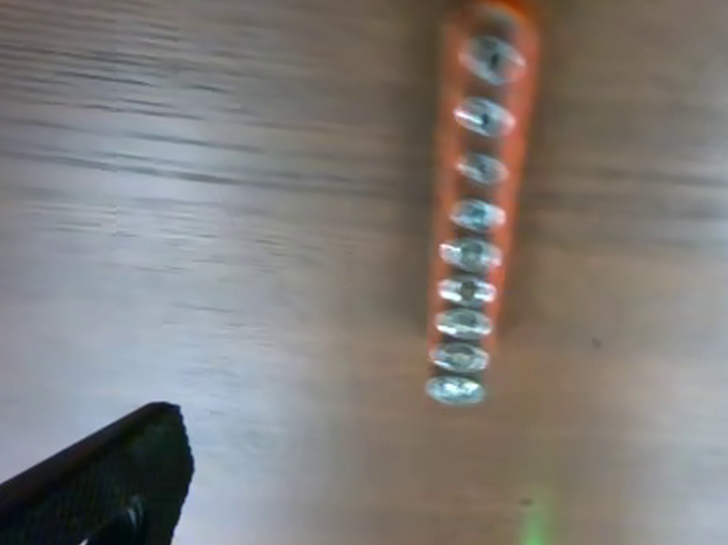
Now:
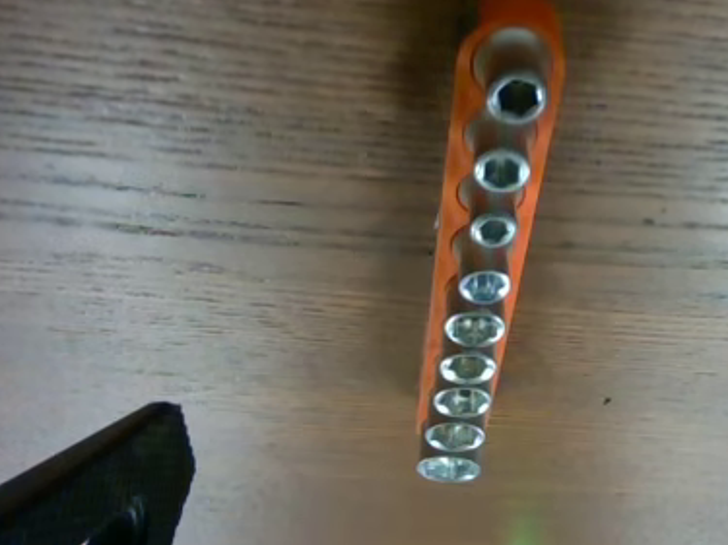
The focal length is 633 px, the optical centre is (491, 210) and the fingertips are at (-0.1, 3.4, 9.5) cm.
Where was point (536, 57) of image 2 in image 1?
[519, 39]
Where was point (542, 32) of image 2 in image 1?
[524, 18]
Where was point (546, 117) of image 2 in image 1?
[529, 89]
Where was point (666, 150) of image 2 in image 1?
[640, 113]
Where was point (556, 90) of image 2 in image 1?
[538, 66]
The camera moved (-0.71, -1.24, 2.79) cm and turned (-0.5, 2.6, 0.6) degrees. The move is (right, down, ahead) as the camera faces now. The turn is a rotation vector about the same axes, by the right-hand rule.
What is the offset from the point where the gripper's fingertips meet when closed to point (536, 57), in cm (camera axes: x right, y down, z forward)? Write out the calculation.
Same point in image 1: (519, 39)
Lens distortion: small
Without the rotation = (519, 39) rotated by (0.5, -2.6, -0.6) degrees = (488, 33)
Parallax in x = 488 - 536 = -48 px
Pixels from centre = 488 - 491 = -3 px
Depth = (focal length × move right - pixels from centre × move ahead) / parallax = (633 × (-0.71) - (-3) × 2.79) / (-48) = (-449.43 - (-8.37)) / (-48) = -441.06 / (-48) = 9.2 cm
Right of the camera = (x - centre x) × depth / focal length = (536 - 491) × 9.2 / 633 = 0.7 cm
Down from the camera = (y - centre y) × depth / focal length = (57 - 210) × 9.2 / 633 = -2.2 cm
From the fingertips = (right, down, depth) - fingertips = (0.7, -2.2, 9.2) - (-0.1, 3.4, 9.5) = (0.8, -5.6, -0.3) cm
Between the fingers? no
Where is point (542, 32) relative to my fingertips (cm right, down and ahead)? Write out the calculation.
Same point in image 1: (524, 18)
Lens distortion: small
Without the rotation = (524, 18) rotated by (0.5, -2.6, -0.6) degrees = (493, 12)
Parallax in x = 493 - 542 = -49 px
Pixels from centre = 493 - 491 = 2 px
Depth = (focal length × move right - pixels from centre × move ahead) / parallax = (633 × (-0.71) - 2 × 2.79) / (-49) = (-449.43 - 5.58) / (-49) = -455.01 / (-49) = 9.3 cm
Right of the camera = (x - centre x) × depth / focal length = (542 - 491) × 9.3 / 633 = 0.7 cm
Down from the camera = (y - centre y) × depth / focal length = (32 - 210) × 9.3 / 633 = -2.6 cm
From the fingertips = (right, down, depth) - fingertips = (0.7, -2.6, 9.3) - (-0.1, 3.4, 9.5) = (0.8, -6.0, -0.2) cm
Between the fingers? no
